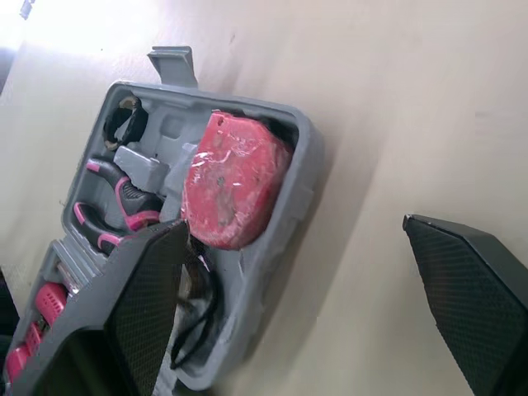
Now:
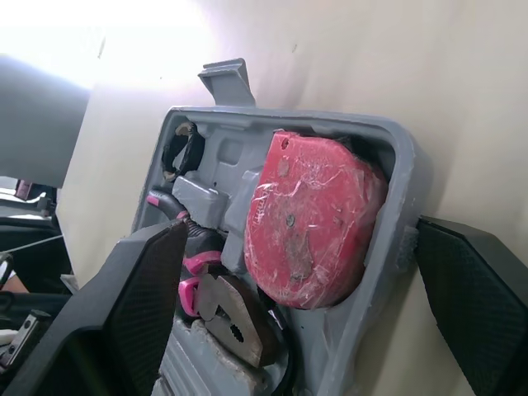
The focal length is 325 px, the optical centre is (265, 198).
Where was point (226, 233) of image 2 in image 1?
[164, 197]
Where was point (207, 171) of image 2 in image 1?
[149, 142]
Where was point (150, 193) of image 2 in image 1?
[90, 160]
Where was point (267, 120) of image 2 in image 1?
[207, 101]
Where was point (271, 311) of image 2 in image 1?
[200, 256]
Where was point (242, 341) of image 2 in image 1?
hidden
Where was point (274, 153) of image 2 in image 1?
[211, 128]
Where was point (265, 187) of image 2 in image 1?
[201, 156]
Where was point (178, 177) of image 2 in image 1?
[120, 147]
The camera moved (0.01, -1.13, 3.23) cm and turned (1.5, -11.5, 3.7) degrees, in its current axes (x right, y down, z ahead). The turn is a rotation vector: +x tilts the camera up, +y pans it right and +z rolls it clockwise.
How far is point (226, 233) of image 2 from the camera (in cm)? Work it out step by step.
Same point in image 1: (164, 197)
Lens distortion: small
Corrected for the turn = (164, 197) rotated by (-1.5, 11.5, -3.7) degrees = (233, 210)
Disparity in y = 210 − 233 = -23 px
Pixels from centre = 210 − 198 = 12 px
Depth = (focal length × move down − pixels from centre × move ahead) ÷ disparity = (325 × (-1.13) − 12 × 3.23) ÷ (-23) = (-367.25 − 38.76) ÷ (-23) = -406.01 ÷ (-23) = 17.7 cm
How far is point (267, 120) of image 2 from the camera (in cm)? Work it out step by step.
Same point in image 1: (207, 101)
Lens distortion: small
Corrected for the turn = (207, 101) rotated by (-1.5, 11.5, -3.7) degrees = (267, 114)
Disparity in y = 114 − 120 = -6 px, too small to triangulate
Depth ≈ 13.9 cm
